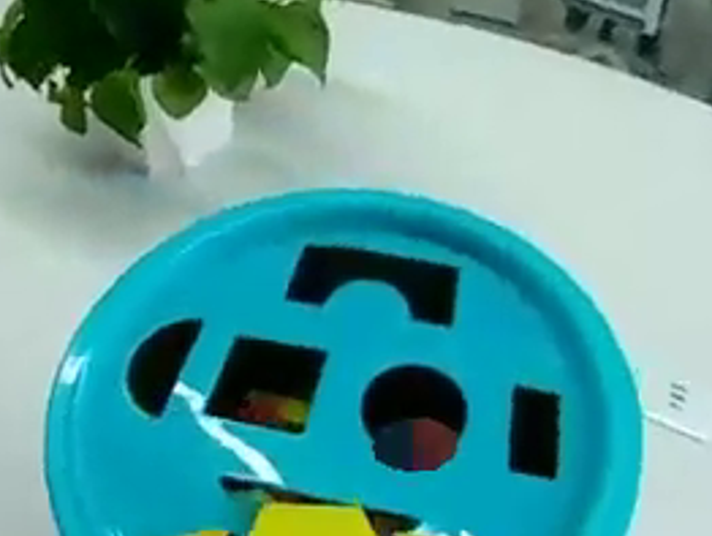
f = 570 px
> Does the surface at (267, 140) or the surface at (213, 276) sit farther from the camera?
surface at (267, 140)
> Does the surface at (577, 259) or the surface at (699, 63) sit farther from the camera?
surface at (699, 63)
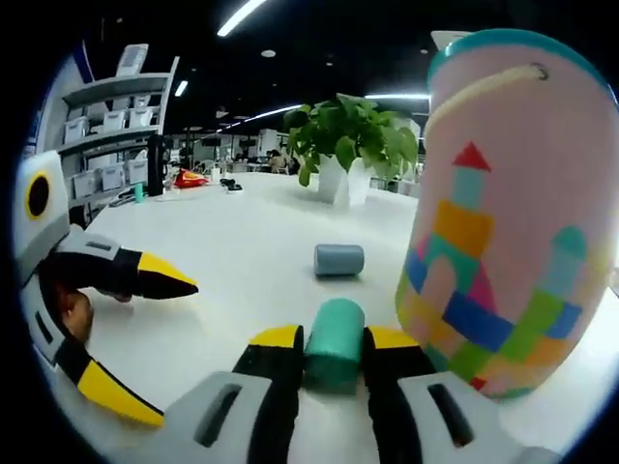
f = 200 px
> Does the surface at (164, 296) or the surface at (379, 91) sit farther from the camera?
surface at (379, 91)
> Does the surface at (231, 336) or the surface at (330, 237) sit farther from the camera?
surface at (330, 237)
